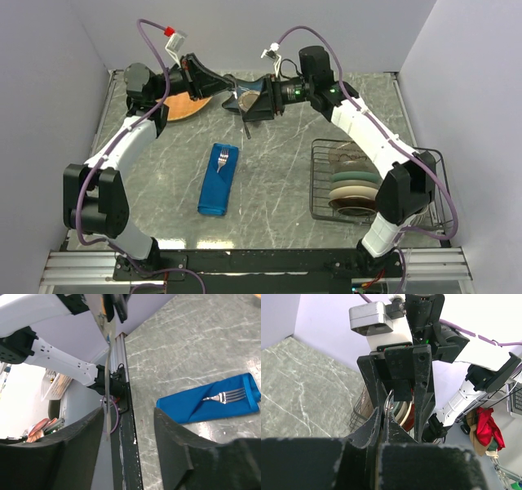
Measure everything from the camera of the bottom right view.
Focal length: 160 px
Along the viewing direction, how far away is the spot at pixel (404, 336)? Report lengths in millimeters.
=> about 199 millimeters
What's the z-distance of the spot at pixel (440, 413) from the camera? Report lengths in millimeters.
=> about 612 millimeters
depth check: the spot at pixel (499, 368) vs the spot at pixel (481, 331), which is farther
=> the spot at pixel (481, 331)
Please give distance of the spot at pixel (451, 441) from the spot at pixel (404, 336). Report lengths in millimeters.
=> about 753 millimeters
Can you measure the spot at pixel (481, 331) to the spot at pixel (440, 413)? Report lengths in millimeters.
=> about 380 millimeters
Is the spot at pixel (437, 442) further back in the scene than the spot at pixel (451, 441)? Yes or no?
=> no
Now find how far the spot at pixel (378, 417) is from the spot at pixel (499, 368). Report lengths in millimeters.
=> about 436 millimeters
